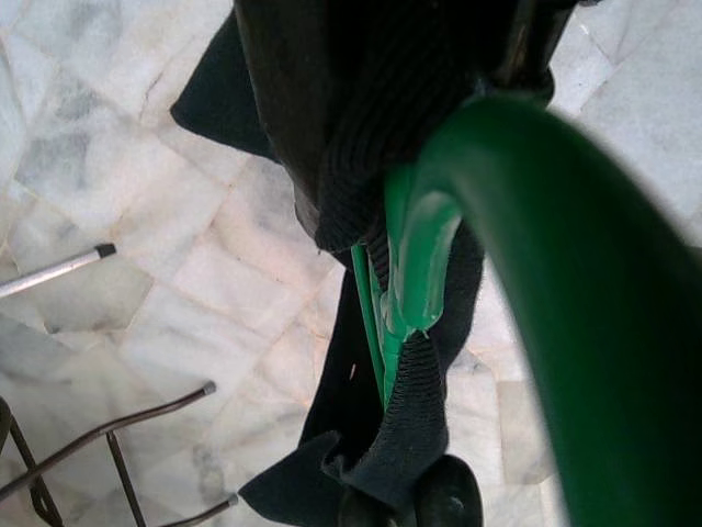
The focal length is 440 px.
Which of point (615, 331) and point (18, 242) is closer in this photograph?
point (615, 331)

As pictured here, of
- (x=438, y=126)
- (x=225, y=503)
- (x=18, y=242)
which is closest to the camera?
(x=438, y=126)

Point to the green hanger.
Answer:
[411, 275]

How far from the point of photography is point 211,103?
235 mm

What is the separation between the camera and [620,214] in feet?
0.15

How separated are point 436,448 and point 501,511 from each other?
1182mm

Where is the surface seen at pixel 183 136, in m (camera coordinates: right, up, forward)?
(-0.303, 0.248, 0.784)

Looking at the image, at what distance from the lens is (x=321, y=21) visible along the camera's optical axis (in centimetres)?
6.5

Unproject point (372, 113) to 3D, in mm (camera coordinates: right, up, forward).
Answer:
(4, 27, 75)

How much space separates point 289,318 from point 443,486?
2.584ft

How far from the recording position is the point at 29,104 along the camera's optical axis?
2.585 feet

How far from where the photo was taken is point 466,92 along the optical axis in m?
0.06

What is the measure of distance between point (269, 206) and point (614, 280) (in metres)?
0.79

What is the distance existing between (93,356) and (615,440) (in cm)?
118.3

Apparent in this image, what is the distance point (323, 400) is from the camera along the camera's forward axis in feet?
0.88

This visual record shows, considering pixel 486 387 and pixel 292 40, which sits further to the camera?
pixel 486 387

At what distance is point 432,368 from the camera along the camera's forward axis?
0.429 ft

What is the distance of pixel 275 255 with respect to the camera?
0.87m
